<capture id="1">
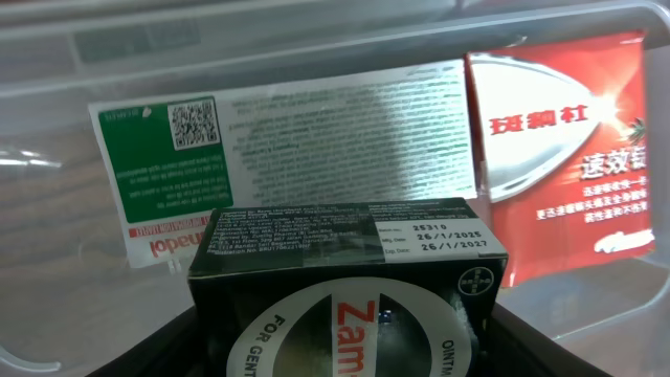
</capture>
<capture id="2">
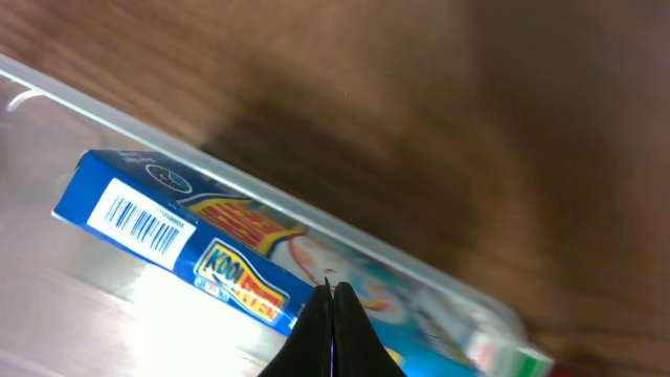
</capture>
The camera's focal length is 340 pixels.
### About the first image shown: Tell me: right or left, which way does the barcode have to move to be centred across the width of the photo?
Right.

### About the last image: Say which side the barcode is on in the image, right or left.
Left.

